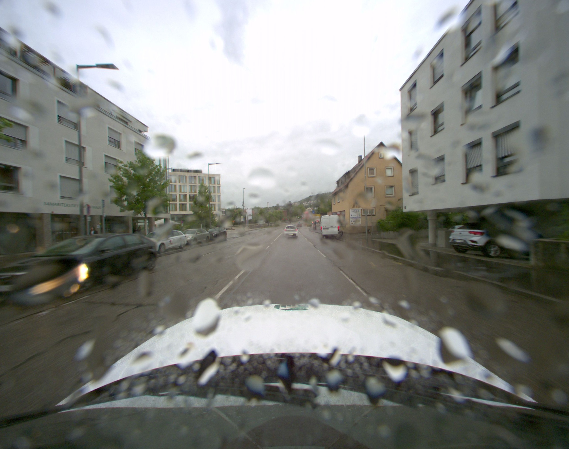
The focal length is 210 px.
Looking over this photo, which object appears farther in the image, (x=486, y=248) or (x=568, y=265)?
(x=486, y=248)

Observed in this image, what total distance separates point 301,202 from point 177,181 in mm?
45871

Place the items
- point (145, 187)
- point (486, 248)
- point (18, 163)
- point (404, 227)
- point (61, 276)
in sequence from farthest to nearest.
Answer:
point (404, 227), point (145, 187), point (18, 163), point (486, 248), point (61, 276)

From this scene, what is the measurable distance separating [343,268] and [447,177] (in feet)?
28.4

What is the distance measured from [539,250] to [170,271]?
1177cm

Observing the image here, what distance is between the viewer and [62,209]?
17.3 meters

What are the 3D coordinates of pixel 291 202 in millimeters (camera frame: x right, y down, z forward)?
(909, -5710, 59240)

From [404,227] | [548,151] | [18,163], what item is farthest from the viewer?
[404,227]

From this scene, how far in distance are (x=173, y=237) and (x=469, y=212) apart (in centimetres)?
2100

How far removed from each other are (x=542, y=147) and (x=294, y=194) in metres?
52.5

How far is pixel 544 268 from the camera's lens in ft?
20.0

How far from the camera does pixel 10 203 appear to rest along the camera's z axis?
14.1 m

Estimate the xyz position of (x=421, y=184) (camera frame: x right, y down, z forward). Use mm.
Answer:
(8501, -2460, 13585)

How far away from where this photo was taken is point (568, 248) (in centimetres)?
561

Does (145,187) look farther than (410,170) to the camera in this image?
Yes

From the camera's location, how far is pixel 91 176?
65.5ft

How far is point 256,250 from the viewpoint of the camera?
12.7 meters

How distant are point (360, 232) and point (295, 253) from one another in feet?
70.2

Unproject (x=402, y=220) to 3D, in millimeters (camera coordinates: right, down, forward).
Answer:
(11984, -264, 22335)

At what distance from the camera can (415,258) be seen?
354 inches

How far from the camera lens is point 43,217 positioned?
52.5 feet

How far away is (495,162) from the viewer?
8739mm

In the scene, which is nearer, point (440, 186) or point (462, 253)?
point (462, 253)
